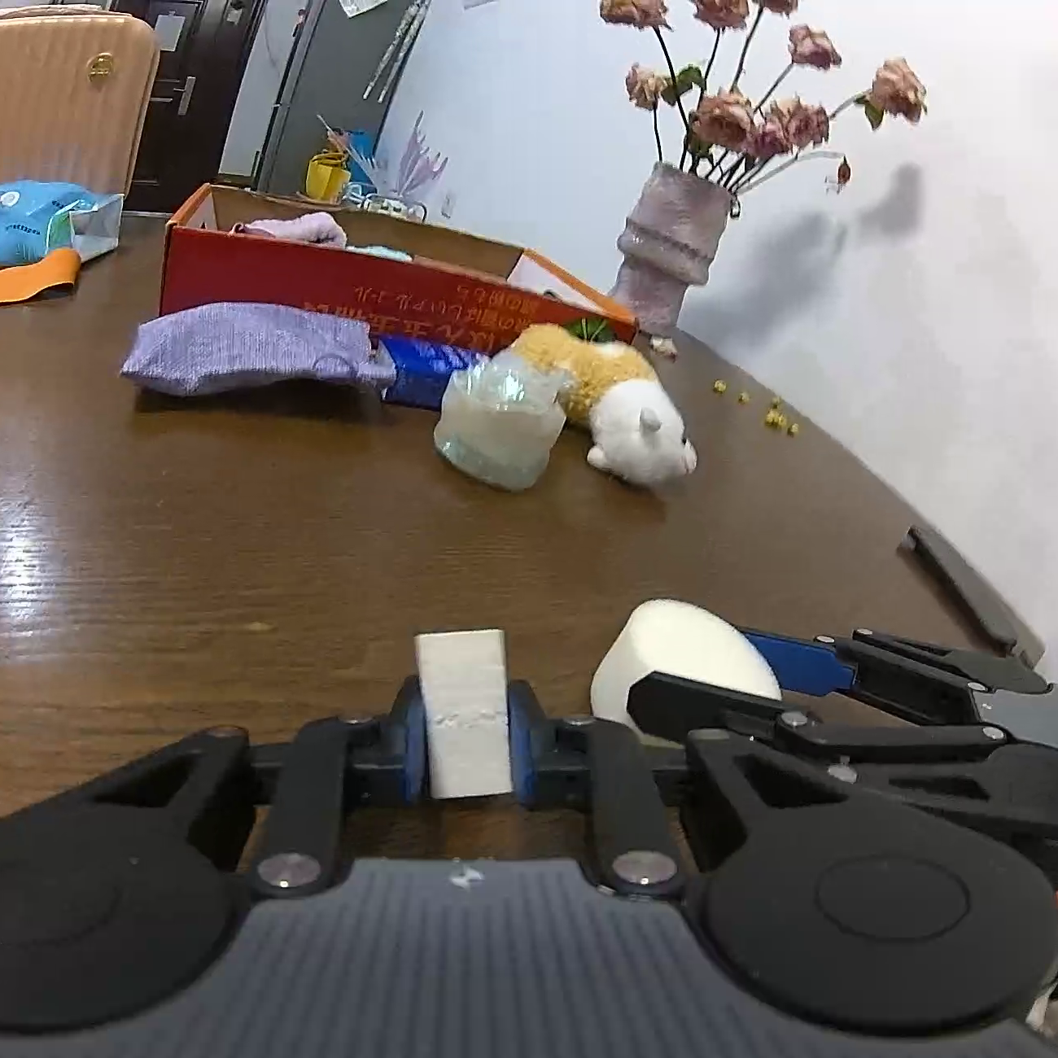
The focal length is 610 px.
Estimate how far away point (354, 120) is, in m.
2.456
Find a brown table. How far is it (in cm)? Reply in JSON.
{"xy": [106, 528], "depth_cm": 18.6}
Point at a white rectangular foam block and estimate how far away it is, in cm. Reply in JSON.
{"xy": [462, 706], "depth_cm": 13.6}
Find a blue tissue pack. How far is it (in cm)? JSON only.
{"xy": [24, 222], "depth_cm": 33.3}
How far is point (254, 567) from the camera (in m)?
0.198
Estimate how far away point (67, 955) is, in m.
0.038
